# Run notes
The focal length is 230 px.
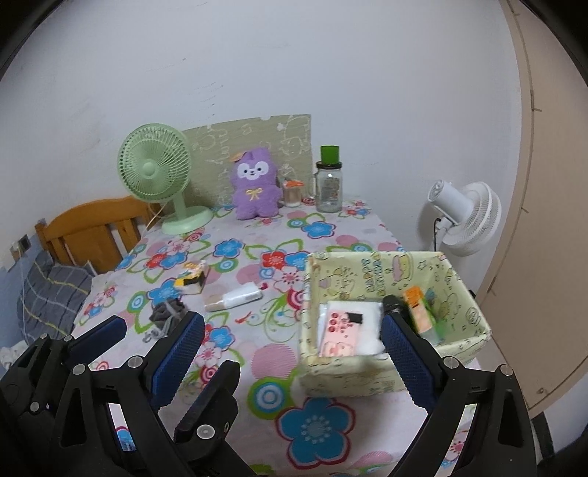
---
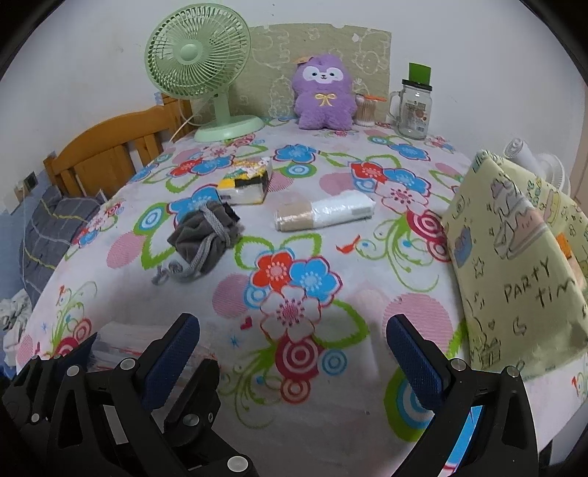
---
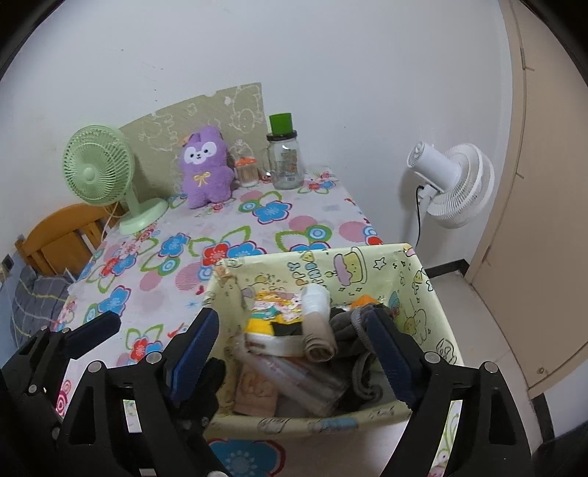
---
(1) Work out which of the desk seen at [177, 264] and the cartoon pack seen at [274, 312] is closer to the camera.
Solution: the cartoon pack
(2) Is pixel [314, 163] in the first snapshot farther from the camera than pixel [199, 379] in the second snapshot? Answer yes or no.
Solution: yes
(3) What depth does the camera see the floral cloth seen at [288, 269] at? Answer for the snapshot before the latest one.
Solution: about 17.6 cm
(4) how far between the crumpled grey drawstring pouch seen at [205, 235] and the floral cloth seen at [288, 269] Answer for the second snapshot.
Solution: about 7.1 cm
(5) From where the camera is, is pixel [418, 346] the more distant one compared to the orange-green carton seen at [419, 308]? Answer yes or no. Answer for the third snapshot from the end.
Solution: no
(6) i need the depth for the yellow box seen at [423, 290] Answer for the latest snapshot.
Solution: about 16.6 cm
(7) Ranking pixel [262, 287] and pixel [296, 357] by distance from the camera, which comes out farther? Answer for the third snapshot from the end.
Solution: pixel [262, 287]
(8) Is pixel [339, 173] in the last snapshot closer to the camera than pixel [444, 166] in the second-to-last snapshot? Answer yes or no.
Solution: no
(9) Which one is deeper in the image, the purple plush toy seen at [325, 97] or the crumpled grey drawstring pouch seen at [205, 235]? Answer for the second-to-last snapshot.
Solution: the purple plush toy
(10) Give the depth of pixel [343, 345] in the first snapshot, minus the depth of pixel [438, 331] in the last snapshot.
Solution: 10.4 cm
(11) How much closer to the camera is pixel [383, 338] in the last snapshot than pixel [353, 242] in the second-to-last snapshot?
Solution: 10.5 cm
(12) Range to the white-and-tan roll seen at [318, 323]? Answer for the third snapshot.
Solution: about 15.8 cm
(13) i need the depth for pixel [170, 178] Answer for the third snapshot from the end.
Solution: about 47.6 cm
